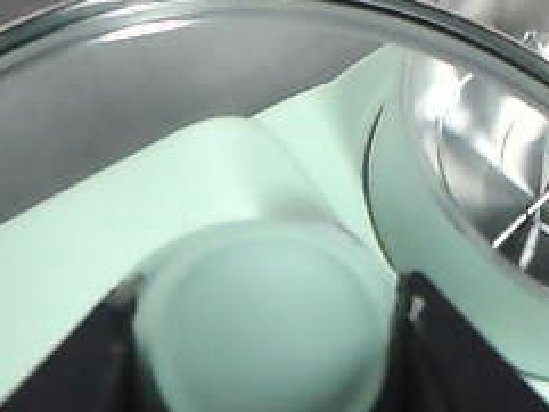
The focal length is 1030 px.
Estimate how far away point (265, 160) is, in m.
0.391
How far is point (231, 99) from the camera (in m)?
0.467
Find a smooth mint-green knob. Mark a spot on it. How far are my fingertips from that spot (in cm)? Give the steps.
Where the fingertips would meet: at (276, 315), depth ≈ 12.3 cm
Smooth mint-green knob: at (263, 322), depth ≈ 11.1 cm
Forward = object depth − fingertip depth = 11.1 − 12.3 = -1.2 cm
Right of the fingertips ≈ -0.2 cm
Down from the fingertips ≈ -0.2 cm
Straight-line distance = √(forward² + right² + down²) = √((-1.2)² + (-0.2)² + (-0.2)²) = 1.2 cm
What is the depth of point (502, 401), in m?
0.090
